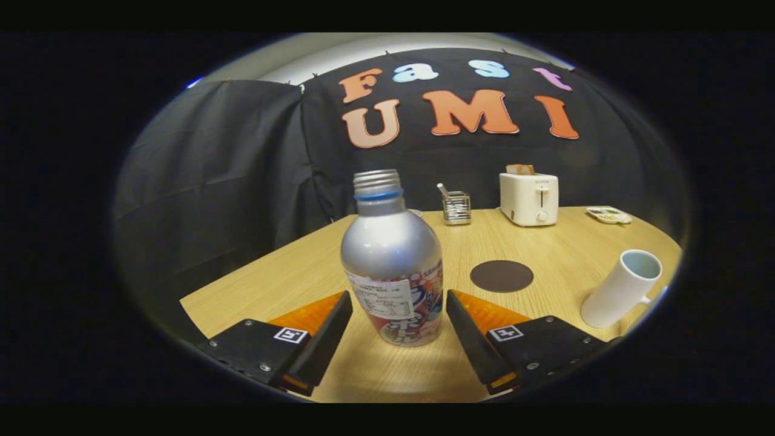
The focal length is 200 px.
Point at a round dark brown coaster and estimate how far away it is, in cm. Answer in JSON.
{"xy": [501, 275], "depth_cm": 25.0}
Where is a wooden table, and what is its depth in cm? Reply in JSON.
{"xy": [315, 266], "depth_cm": 39.0}
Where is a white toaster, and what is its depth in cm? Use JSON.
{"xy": [528, 198], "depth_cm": 38.6}
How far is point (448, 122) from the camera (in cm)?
71.0
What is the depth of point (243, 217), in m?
0.812
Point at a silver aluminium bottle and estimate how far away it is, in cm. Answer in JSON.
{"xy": [392, 254], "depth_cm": 10.8}
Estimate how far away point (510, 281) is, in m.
0.230
